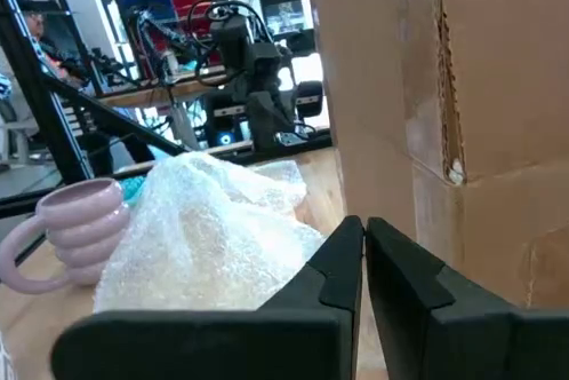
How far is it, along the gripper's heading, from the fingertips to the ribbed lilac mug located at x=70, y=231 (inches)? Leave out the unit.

9.7

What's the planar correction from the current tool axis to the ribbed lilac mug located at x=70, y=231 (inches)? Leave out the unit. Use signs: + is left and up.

[+11.7, -5.4]

